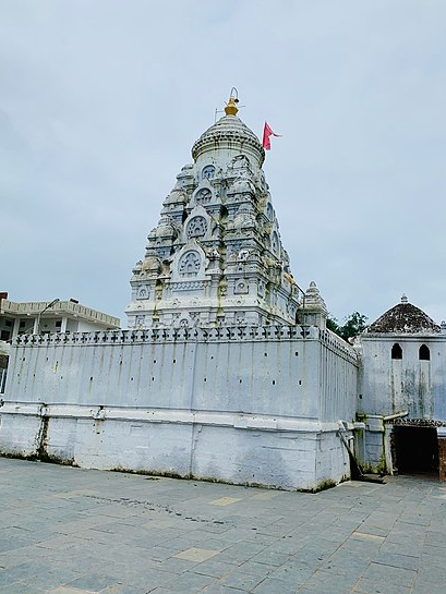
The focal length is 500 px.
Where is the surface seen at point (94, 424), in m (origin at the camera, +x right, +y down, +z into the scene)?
(-4.39, 4.35, 17.12)

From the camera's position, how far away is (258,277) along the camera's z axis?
24993mm

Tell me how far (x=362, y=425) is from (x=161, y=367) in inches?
309

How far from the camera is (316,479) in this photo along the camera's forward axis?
44.9 ft

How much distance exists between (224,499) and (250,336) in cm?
511

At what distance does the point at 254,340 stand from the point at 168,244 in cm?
1415

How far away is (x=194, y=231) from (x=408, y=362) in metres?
13.3

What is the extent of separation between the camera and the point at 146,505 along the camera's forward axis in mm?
10684

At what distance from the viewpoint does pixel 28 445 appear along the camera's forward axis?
18.2 m

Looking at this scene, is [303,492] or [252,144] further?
[252,144]

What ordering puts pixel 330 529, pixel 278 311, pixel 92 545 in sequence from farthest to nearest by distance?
pixel 278 311, pixel 330 529, pixel 92 545

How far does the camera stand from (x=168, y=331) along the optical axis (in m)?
16.8

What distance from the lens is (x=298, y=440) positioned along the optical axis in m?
13.9

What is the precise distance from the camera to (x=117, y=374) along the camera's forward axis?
17.3 m

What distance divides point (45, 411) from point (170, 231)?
13307mm

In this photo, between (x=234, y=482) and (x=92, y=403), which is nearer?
(x=234, y=482)

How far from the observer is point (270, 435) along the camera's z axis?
47.0 ft

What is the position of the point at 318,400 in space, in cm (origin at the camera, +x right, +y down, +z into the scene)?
(269, 290, 1406)

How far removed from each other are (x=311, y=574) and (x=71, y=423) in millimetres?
12834

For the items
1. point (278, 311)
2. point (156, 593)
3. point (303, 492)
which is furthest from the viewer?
point (278, 311)

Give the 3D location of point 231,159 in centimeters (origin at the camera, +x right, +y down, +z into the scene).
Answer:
(52, -817, 2964)

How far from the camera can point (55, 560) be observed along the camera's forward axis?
261 inches

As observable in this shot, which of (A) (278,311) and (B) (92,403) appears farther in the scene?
(A) (278,311)
